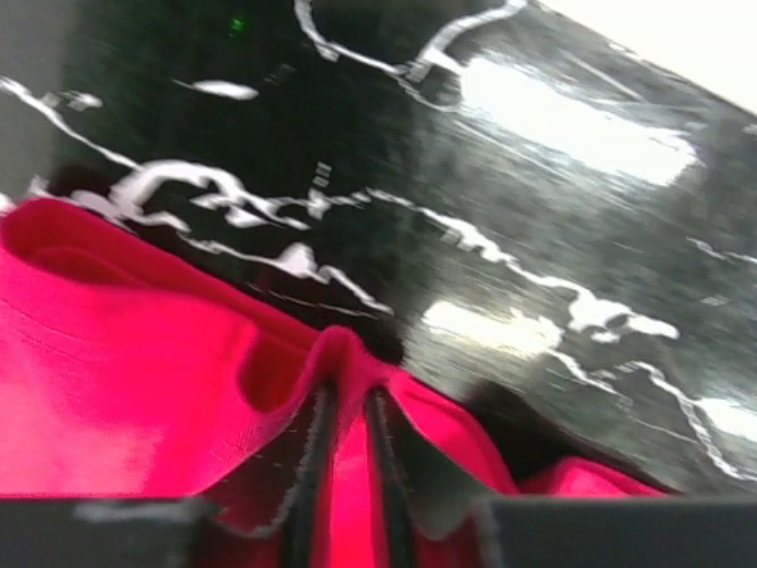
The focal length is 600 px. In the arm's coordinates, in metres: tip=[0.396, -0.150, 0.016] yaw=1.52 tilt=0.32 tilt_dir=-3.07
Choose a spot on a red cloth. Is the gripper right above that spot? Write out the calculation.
Red cloth: at (124, 375)
Where the gripper would land: (349, 398)
Error right in the image ~ -0.054 m
Error up in the image ~ 0.009 m
Image right, in the arm's axes = (cos(yaw), sin(yaw)) = (cos(1.52), sin(1.52)) = (0.051, 0.999)
Image up, in the arm's axes = (-sin(yaw), cos(yaw)) = (-0.999, 0.051)
Move = error right * image right + error up * image up = -0.054 * (0.051, 0.999) + 0.009 * (-0.999, 0.051) = (-0.012, -0.053) m
Goal = tip + move = (0.396, -0.150) + (-0.012, -0.053) = (0.384, -0.203) m
Length of the move = sqrt((-0.012)**2 + (-0.053)**2) = 0.054 m
Lined up (within 0.02 m)? 0.054 >= 0.02, so no
